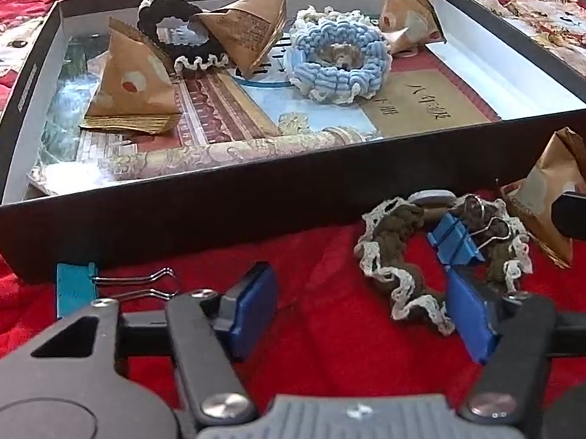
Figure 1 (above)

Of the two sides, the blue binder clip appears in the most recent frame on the right.
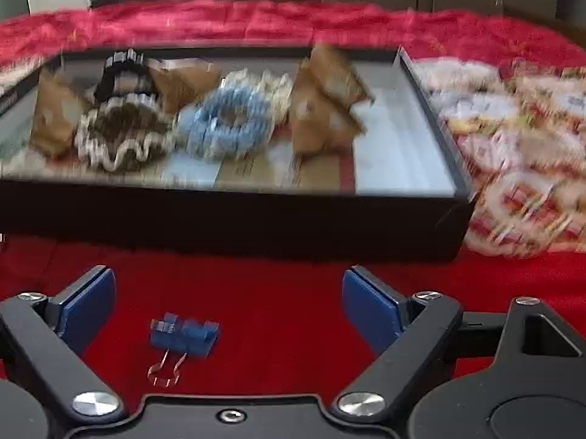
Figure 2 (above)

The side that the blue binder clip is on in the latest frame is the left.
